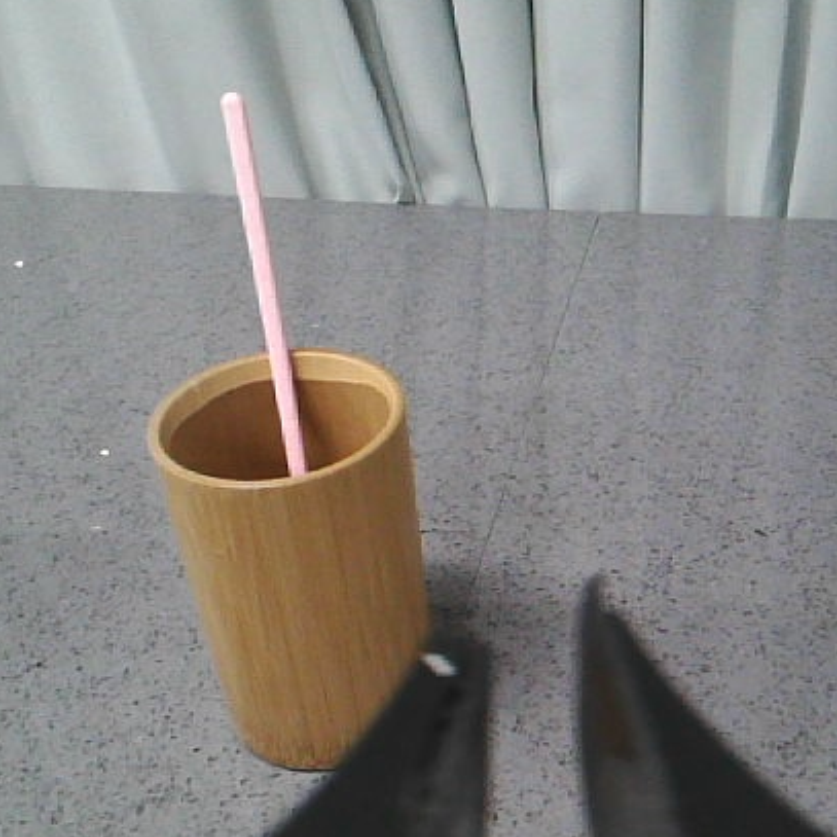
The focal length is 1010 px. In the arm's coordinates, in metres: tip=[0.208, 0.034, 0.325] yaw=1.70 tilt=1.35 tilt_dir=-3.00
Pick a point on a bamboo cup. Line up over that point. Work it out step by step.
Bamboo cup: pixel (303, 564)
Spot straight below the gripper: below the image
Offset right in the image ≈ -0.077 m
Offset up in the image ≈ 0.159 m
Image right, in the arm's axes = (cos(yaw), sin(yaw)) = (cos(1.70), sin(1.70)) = (-0.129, 0.992)
Image up, in the arm's axes = (-sin(yaw), cos(yaw)) = (-0.992, -0.129)
Move = offset right × image right + offset up × image up = -0.077 × (-0.129, 0.992) + 0.159 × (-0.992, -0.129) = (-0.148, -0.097) m
New position = tip + move = (0.208, 0.034) + (-0.148, -0.097) = (0.060, -0.063) m
Distance to move = √((-0.148)² + (-0.097)²) = 0.177 m
Lined up before the move (within 0.02 m)? 0.177 ≥ 0.02, so no
